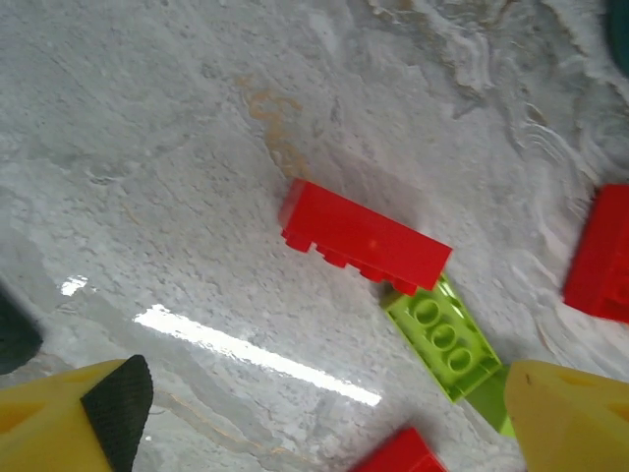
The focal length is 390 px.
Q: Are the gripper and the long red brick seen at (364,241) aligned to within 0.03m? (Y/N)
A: Y
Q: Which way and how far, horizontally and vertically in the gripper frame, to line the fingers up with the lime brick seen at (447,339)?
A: 0.059m to the right, 0.051m down
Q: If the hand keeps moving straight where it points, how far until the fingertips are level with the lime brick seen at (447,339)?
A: 0.076m
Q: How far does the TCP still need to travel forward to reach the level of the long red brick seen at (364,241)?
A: 0.058m
